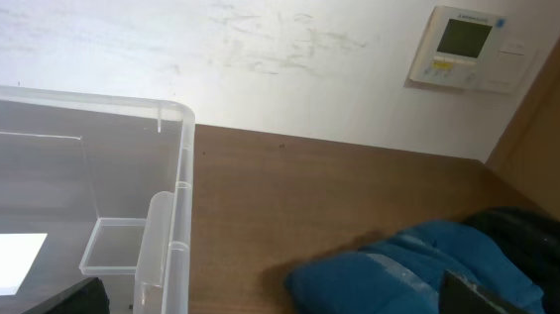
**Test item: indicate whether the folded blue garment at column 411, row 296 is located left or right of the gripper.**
Right.

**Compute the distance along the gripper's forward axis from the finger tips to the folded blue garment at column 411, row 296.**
8.8 cm.

